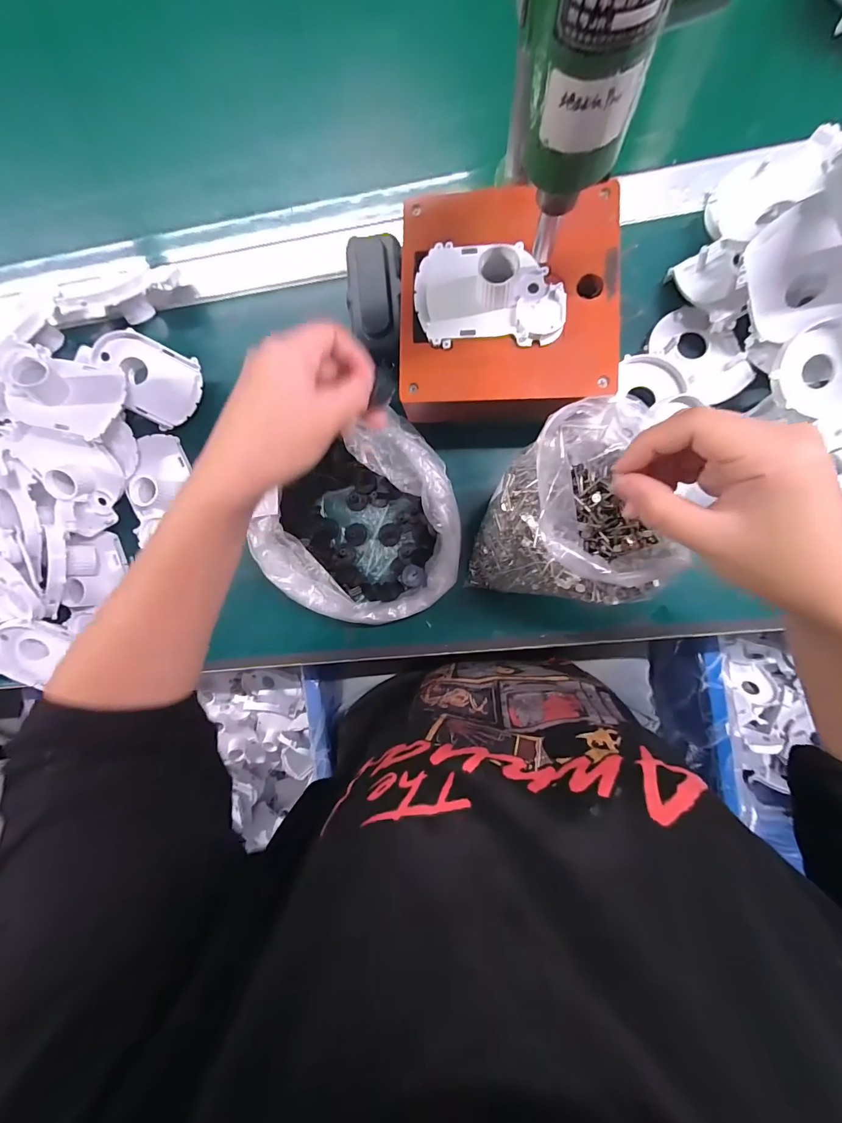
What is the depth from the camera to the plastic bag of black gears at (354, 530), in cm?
34.7
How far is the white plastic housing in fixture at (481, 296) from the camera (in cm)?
28.0
